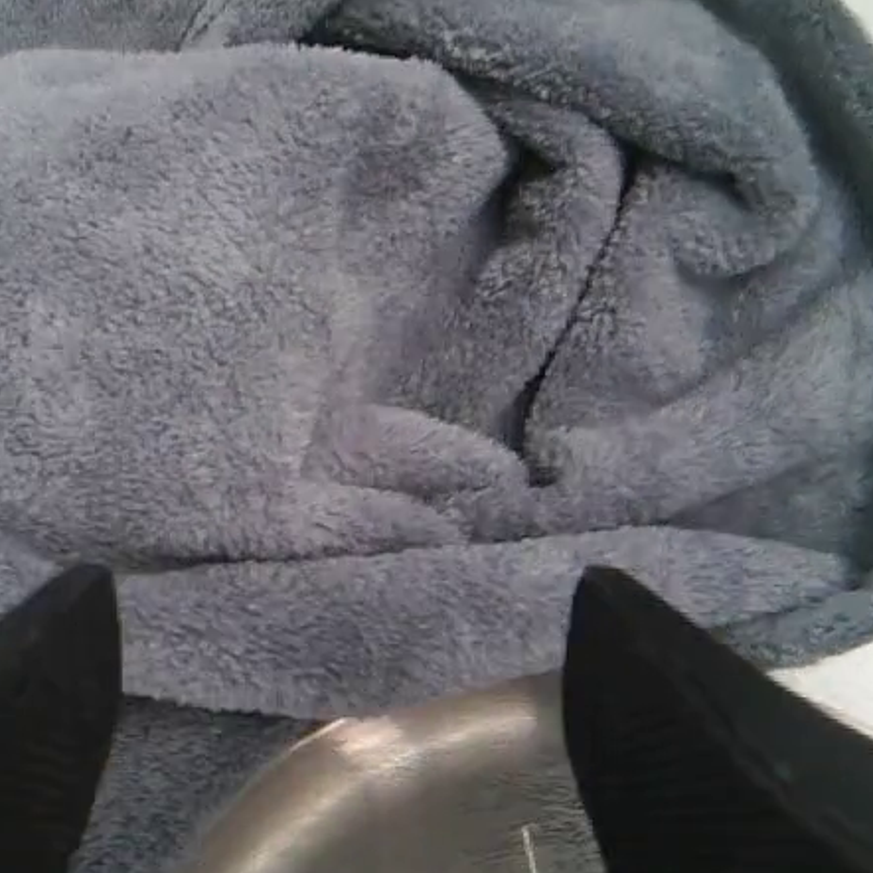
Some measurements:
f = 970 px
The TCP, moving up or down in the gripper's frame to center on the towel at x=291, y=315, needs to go 1 inch up.
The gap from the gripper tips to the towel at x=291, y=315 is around 4 inches.
